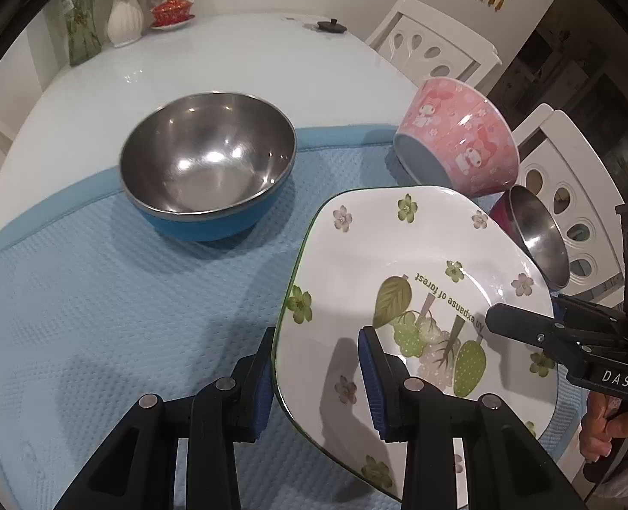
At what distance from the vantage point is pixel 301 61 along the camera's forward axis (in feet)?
1.150

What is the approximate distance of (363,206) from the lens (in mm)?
142

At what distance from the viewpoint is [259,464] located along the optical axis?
0.419 feet

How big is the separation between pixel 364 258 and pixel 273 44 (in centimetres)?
47.2

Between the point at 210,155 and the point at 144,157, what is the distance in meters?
0.054

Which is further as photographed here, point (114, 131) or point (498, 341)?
point (114, 131)

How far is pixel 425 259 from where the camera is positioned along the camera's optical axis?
0.518ft

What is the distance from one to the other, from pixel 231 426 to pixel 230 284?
0.409 ft

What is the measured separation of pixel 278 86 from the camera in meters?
0.299

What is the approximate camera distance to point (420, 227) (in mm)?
155

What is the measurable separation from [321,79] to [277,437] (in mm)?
428

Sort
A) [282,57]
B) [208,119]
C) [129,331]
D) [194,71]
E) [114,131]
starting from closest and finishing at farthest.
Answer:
[129,331]
[208,119]
[114,131]
[194,71]
[282,57]

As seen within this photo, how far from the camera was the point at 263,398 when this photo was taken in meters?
0.075

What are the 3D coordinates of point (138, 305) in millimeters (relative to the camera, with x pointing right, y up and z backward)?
(-126, -35, -154)

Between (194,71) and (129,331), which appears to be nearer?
(129,331)

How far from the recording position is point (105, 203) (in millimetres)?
173

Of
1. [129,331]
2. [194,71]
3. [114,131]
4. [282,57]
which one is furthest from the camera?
[282,57]

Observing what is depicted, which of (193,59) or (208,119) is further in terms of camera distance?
(193,59)

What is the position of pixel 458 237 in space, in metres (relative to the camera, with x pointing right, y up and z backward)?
(0.097, 0.013, -0.159)

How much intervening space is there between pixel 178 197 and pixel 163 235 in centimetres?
3.2

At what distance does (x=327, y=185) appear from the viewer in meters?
0.232

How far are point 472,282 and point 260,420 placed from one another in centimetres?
15.9

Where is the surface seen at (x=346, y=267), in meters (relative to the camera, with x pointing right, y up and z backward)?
(0.017, -0.006, -0.136)
